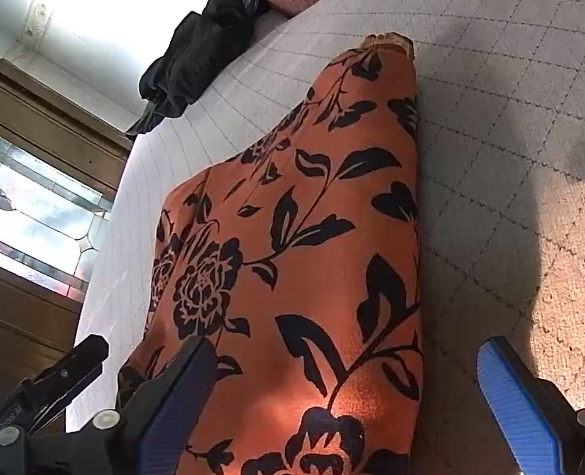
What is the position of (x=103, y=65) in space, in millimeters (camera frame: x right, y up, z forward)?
(-634, 549, 1069)

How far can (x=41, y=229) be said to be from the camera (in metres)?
0.986

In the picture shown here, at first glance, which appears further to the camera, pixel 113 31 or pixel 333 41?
pixel 113 31

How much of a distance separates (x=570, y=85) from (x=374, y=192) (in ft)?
0.414

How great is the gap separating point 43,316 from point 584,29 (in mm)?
1207

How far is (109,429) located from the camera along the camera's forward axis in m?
0.071

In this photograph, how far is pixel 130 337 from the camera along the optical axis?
425mm

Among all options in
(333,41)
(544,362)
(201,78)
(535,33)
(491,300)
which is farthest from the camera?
(201,78)

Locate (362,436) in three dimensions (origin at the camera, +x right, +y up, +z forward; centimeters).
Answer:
(2.2, -6.9, 11.9)

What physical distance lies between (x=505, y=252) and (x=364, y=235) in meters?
0.067

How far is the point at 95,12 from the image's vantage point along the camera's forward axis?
0.883 m

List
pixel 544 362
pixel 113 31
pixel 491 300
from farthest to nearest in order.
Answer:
pixel 113 31 → pixel 491 300 → pixel 544 362

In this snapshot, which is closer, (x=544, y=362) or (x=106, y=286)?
(x=544, y=362)

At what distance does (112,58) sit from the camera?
41.20 inches

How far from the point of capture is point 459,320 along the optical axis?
159 mm

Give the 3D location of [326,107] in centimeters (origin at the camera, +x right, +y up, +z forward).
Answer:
(1.9, 7.9, 22.7)

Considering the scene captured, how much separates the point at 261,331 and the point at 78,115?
1257 mm

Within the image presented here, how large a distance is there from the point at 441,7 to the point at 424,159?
16.4 centimetres

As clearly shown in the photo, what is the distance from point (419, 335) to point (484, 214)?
0.072 m

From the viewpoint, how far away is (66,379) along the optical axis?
198 mm

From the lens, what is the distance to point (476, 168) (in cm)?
18.5

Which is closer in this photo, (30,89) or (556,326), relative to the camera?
(556,326)

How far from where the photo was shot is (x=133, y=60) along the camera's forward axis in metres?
1.054
